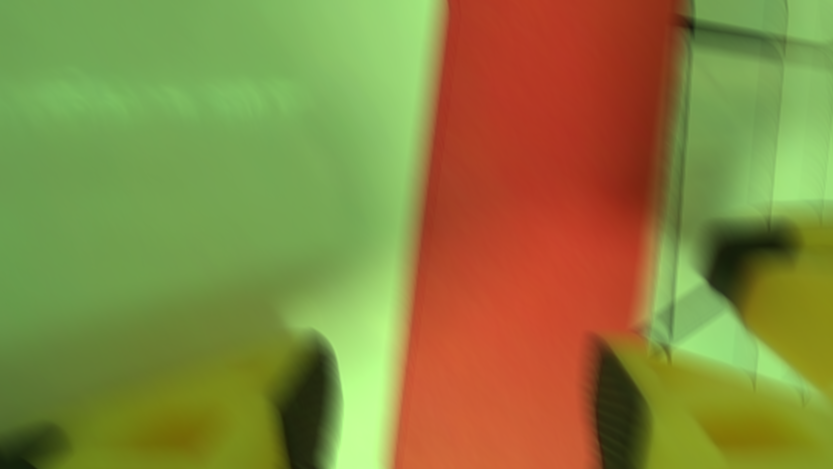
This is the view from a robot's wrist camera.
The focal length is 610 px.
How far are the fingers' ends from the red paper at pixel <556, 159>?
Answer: 0.065m
